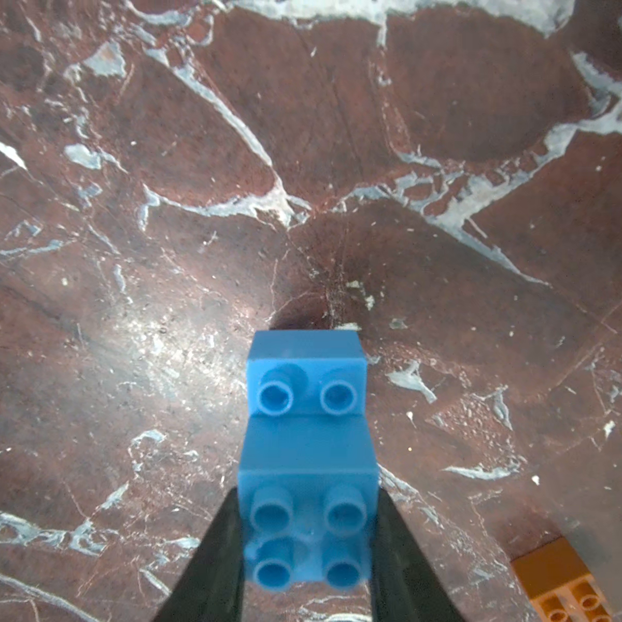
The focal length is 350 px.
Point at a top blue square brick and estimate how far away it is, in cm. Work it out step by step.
Position in the image: (305, 366)
Opposite edges: (246, 373), (366, 373)
Span in the image = 366 − 246 = 120 px
Physical span ≈ 3.1 cm
Depth = focal length × physical span ÷ span in the image = 350 × 3.1 ÷ 120 = 9.0 cm
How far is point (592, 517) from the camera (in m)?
0.182
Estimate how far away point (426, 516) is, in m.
0.181
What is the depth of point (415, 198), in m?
0.134
